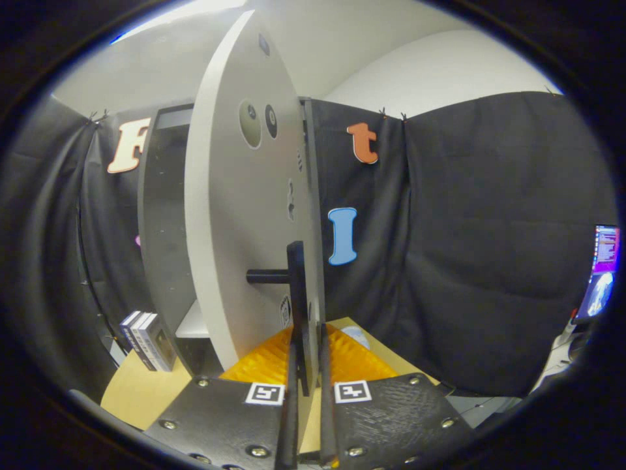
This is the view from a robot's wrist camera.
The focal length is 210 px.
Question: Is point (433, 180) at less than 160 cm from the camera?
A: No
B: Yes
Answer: B

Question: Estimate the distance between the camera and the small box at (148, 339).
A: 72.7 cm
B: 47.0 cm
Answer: B

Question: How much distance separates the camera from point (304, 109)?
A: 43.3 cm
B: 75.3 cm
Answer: A

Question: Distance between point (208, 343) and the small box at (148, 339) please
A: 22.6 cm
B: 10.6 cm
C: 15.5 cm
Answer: A

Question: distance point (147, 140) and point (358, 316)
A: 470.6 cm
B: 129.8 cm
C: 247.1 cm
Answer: B

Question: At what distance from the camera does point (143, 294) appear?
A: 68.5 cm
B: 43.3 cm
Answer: A

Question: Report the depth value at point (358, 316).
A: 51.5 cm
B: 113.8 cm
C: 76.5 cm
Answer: B

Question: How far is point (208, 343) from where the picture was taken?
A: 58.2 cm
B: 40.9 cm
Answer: A

